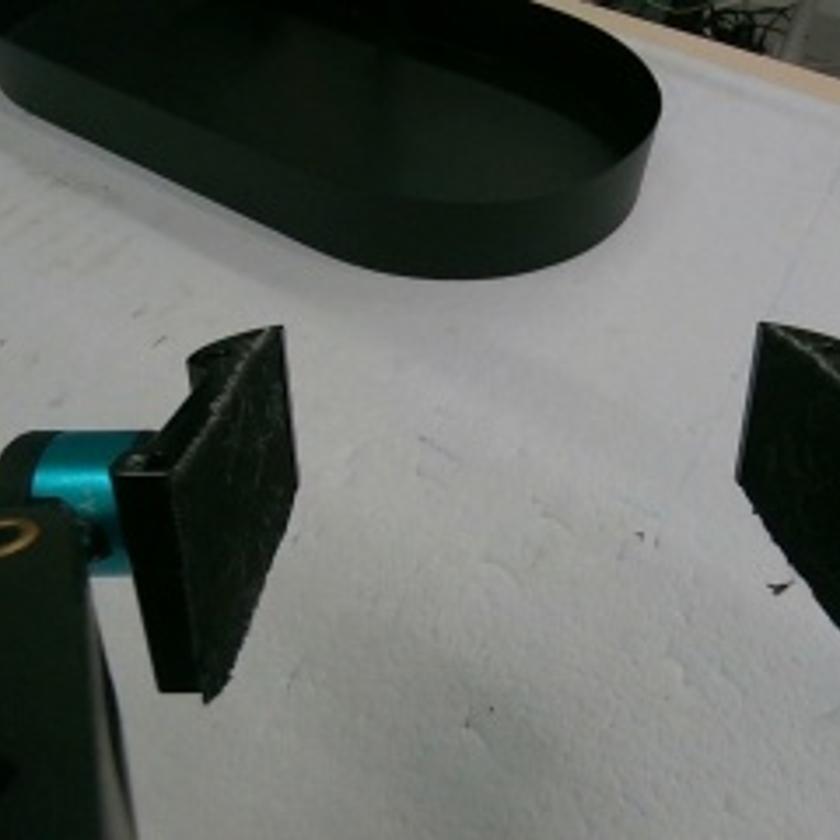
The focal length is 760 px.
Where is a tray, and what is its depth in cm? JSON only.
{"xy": [425, 131], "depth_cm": 30.5}
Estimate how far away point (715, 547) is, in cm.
18.5
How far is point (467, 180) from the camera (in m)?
0.283
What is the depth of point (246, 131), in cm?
29.8
